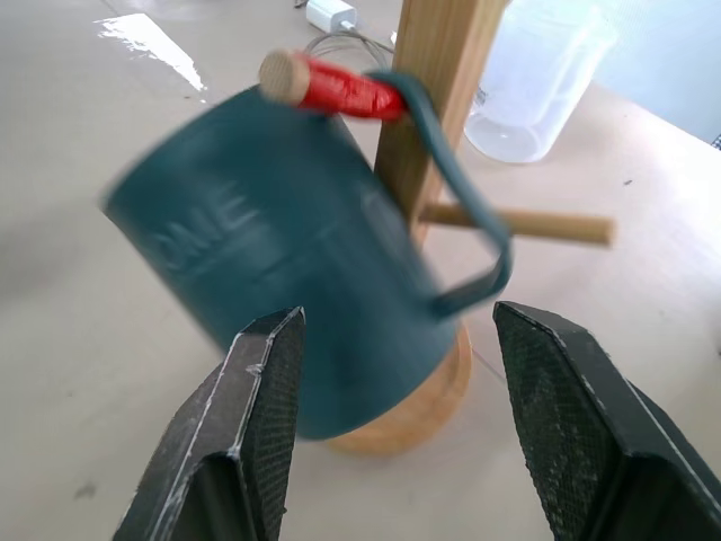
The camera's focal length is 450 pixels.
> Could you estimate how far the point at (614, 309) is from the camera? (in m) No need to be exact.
0.31 m.
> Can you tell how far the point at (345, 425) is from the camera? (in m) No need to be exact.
Maybe 0.13 m.
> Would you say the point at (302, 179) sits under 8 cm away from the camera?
No
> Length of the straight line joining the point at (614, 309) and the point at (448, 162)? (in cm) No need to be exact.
I'd say 25 cm.
